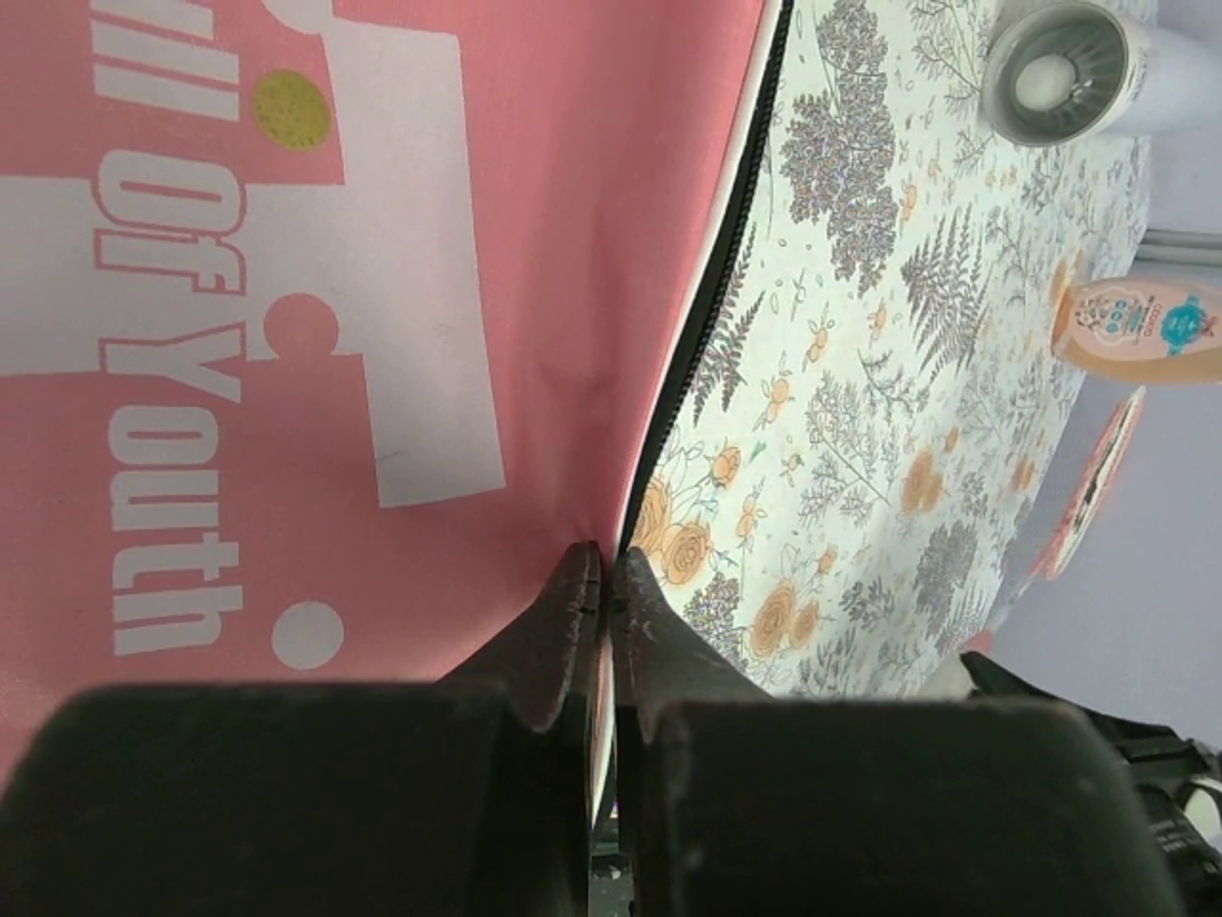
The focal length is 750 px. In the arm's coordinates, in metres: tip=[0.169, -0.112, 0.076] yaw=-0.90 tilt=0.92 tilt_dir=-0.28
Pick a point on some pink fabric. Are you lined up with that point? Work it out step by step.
Pink fabric: at (600, 104)
Going straight down, the gripper lands at: (541, 531)
Error right in the image: about 0.017 m
Error up in the image: about 0.085 m
Image right, in the arm's axes = (cos(yaw), sin(yaw)) = (cos(-0.90), sin(-0.90)) = (0.622, -0.783)
Image up, in the arm's axes = (-sin(yaw), cos(yaw)) = (0.783, 0.622)
Move = error right * image right + error up * image up = 0.017 * (0.622, -0.783) + 0.085 * (0.783, 0.622) = (0.077, 0.040) m
Goal = tip + move = (0.169, -0.112) + (0.077, 0.040) = (0.246, -0.072) m
Distance to move = sqrt(0.077^2 + 0.040^2) = 0.087 m
Lined up (within 0.02 m)? 0.087 >= 0.02, so no
